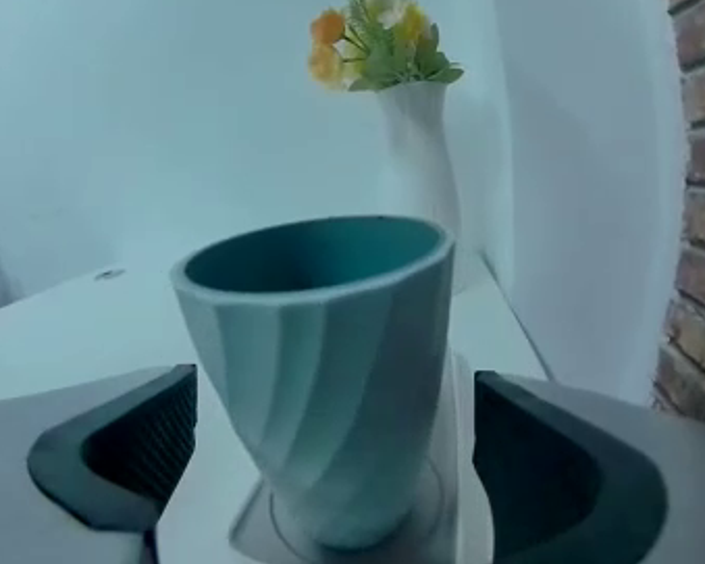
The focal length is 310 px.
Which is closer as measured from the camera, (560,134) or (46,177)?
(560,134)

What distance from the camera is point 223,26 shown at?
399mm

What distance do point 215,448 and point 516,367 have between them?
0.223 meters

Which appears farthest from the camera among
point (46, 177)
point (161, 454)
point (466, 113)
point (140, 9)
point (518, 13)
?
point (46, 177)

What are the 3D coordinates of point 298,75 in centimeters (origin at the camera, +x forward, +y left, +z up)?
(41.2, 8.2, 31.6)

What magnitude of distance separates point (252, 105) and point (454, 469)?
526mm

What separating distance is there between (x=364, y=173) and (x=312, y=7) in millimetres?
284

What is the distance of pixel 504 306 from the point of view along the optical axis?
32.1 centimetres

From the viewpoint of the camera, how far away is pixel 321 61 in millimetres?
237

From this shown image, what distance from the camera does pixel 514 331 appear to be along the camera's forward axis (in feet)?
0.926

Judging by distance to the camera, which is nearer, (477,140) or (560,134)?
(560,134)

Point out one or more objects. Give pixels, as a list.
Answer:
- teal ribbed cup [325,350]

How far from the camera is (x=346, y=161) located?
44.6 cm

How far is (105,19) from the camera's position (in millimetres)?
424

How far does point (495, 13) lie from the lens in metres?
0.230

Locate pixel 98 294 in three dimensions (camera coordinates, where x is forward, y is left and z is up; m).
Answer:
(0.492, 0.469, -0.045)

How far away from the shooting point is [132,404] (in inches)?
2.15

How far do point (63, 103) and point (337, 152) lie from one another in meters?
0.745
